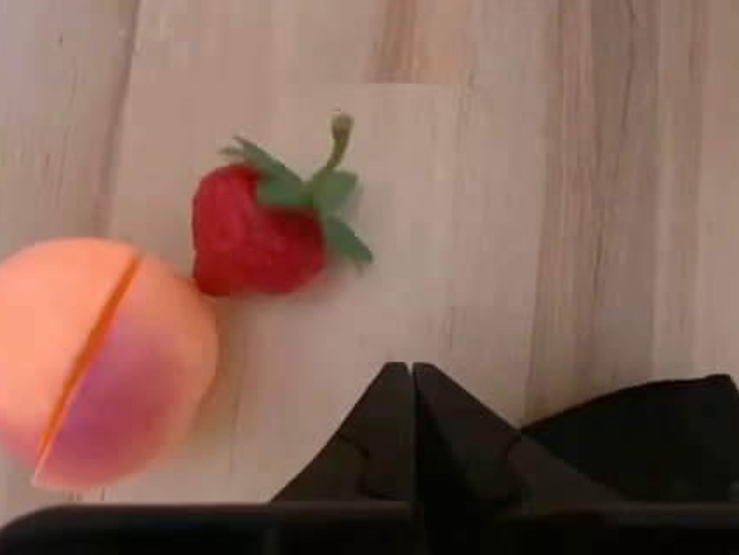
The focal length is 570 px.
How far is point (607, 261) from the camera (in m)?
0.130
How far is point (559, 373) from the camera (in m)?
0.129
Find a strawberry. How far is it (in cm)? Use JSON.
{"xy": [270, 232], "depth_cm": 12.2}
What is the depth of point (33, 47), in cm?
16.8
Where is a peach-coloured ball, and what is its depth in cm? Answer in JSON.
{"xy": [87, 334], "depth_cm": 10.1}
